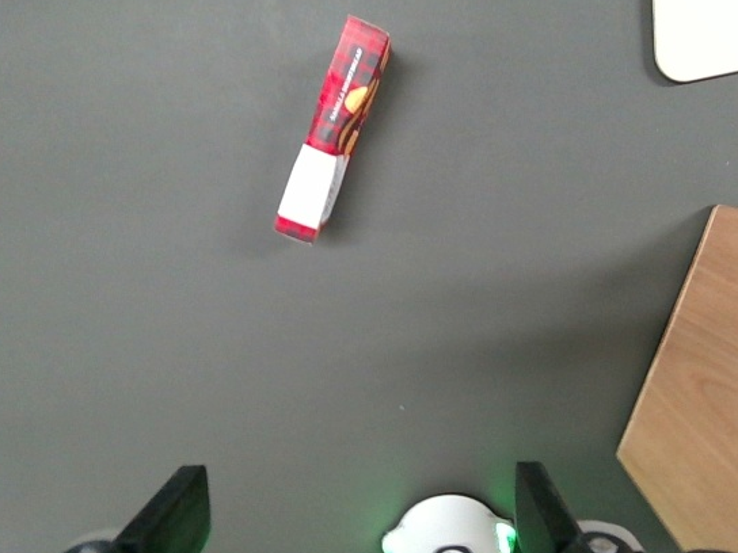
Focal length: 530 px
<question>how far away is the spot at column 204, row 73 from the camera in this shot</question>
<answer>The spot at column 204, row 73 sits about 23.0 in away.</answer>
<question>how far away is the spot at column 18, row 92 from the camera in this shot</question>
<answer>The spot at column 18, row 92 sits about 23.5 in away.</answer>
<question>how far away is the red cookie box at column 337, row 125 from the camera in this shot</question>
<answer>The red cookie box at column 337, row 125 sits about 19.8 in away.</answer>
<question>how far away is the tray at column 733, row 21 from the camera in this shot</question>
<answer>The tray at column 733, row 21 sits about 21.5 in away.</answer>
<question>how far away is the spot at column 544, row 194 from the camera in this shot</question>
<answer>The spot at column 544, row 194 sits about 23.8 in away.</answer>
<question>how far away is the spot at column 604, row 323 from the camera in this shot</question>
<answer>The spot at column 604, row 323 sits about 25.2 in away.</answer>
